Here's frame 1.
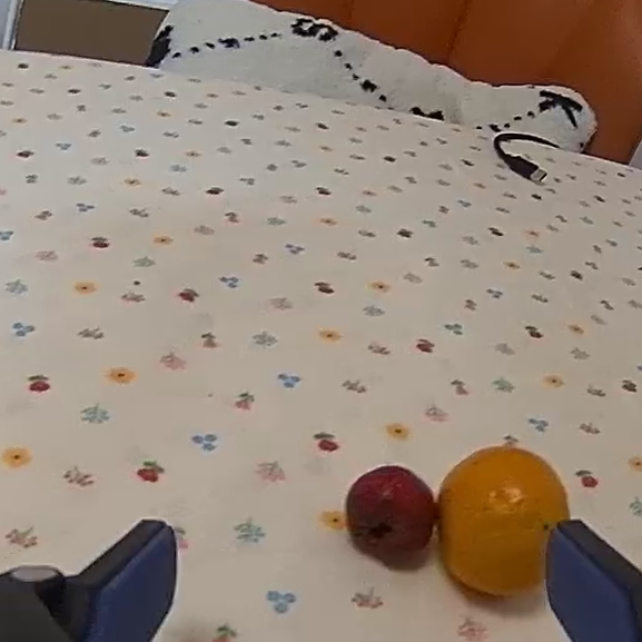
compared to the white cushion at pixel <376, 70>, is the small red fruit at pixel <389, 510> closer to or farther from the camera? Closer
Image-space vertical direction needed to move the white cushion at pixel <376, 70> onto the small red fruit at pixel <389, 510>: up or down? Down
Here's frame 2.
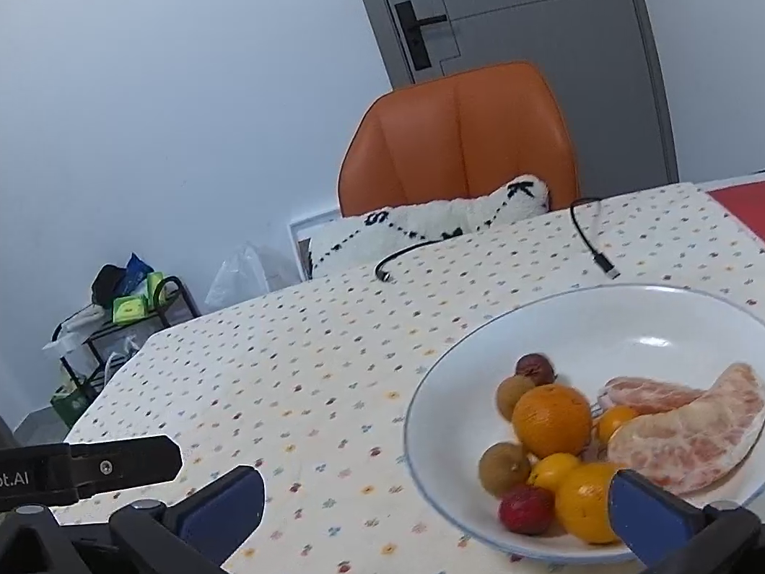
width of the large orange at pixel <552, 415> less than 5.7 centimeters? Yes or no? Yes
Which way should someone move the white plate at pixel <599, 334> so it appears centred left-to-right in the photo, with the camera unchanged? Left
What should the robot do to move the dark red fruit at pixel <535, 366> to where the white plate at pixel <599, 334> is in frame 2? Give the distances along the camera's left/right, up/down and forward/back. Right 4.7 centimeters / up 2.0 centimeters / forward 2.1 centimeters
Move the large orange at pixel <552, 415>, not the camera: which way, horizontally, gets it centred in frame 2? Left
